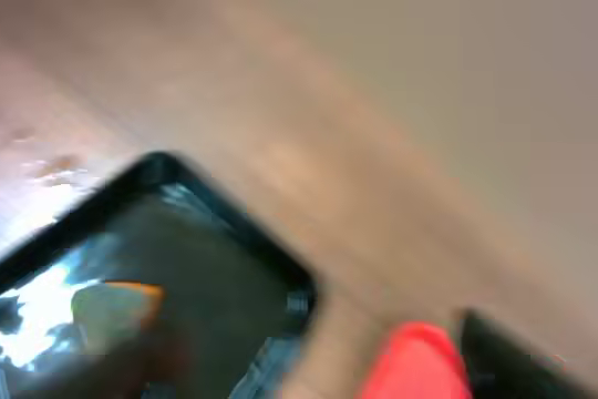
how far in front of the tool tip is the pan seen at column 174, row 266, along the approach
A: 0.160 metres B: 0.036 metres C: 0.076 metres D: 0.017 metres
A
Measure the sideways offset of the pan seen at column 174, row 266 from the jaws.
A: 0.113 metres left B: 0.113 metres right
A
